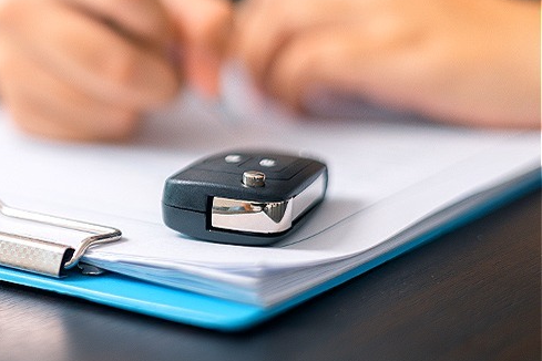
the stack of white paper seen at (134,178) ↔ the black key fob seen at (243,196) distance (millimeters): 96
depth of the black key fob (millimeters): 428
